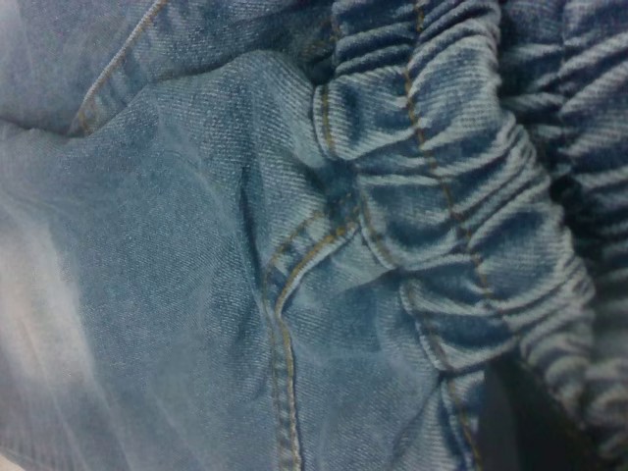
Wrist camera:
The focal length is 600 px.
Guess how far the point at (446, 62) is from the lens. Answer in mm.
About 121 mm.

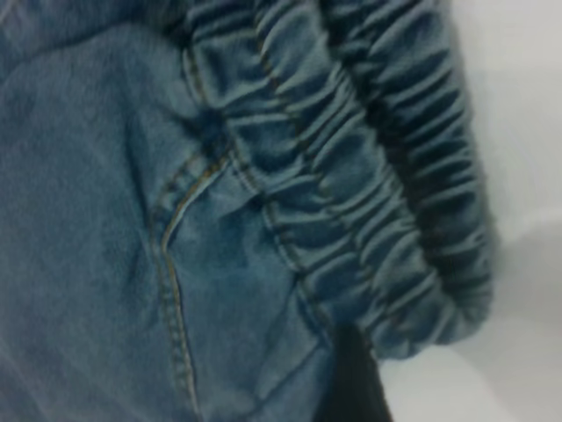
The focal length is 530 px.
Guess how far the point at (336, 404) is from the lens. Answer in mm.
About 89 mm.

